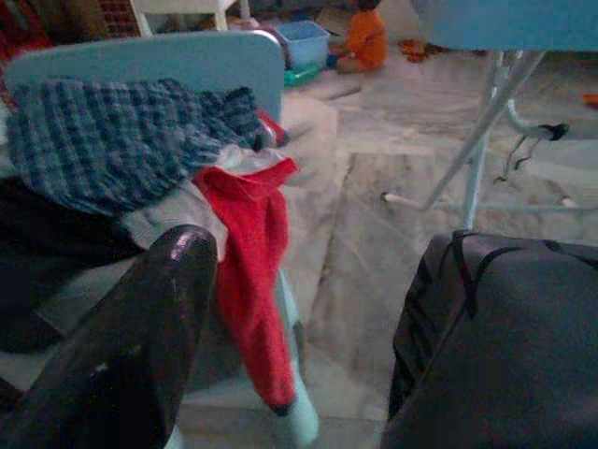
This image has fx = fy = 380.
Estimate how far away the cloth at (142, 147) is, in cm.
31.2
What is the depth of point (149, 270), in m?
0.07
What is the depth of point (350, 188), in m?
1.28
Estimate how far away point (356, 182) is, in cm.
130.2
